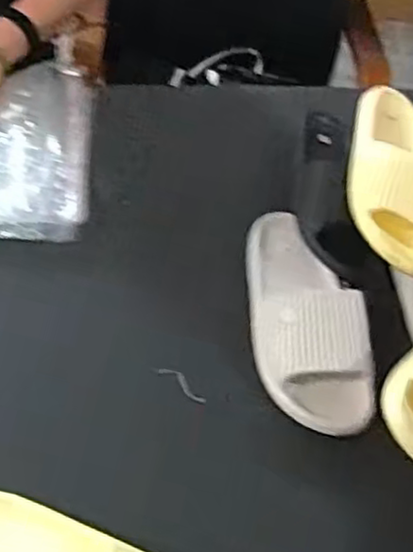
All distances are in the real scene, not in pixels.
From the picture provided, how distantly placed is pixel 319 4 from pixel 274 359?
3.569ft

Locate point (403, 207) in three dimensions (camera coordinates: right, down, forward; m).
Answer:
(0.212, -0.074, 0.737)

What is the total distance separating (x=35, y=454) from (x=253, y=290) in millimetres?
296

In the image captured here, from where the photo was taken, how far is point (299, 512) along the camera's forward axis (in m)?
0.644

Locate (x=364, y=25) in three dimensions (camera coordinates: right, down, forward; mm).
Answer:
(333, -531, 1444)

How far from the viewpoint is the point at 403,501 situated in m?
0.630

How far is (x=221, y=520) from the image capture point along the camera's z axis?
2.099 feet

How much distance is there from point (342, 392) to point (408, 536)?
142mm

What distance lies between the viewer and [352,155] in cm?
77.1

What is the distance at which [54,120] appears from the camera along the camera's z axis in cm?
89.9

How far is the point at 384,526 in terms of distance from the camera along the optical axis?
62.6 centimetres

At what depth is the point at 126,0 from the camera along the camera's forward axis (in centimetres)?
142.5

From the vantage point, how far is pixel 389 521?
627 mm

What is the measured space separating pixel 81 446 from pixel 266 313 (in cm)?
23.2

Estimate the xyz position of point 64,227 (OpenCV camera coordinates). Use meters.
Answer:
(-0.167, -0.057, 0.781)

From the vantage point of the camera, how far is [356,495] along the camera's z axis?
2.112 feet

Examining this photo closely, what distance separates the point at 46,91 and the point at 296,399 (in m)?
0.561
